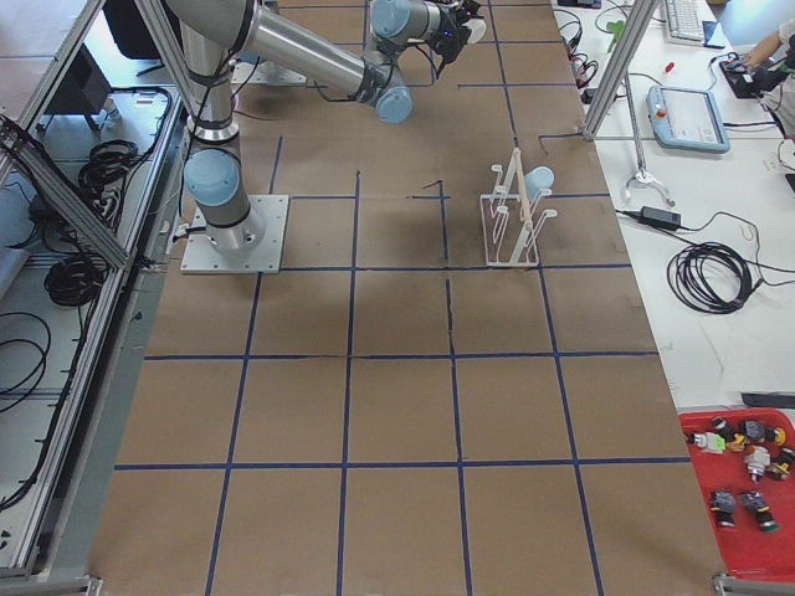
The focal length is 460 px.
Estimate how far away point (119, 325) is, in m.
2.00
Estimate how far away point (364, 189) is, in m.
1.31
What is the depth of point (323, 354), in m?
1.06
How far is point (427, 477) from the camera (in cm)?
93.2
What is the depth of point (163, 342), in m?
1.08
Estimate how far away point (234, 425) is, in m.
0.99
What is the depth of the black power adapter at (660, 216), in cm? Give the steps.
Real size: about 11.5 cm
Edges: (641, 211), (680, 221)
Size in the image = sqrt((680 - 641)^2 + (221 - 211)^2) = 40 px
Distance = focal length * real size / size in the image = 460 * 11.5 / 40 = 132.2 cm
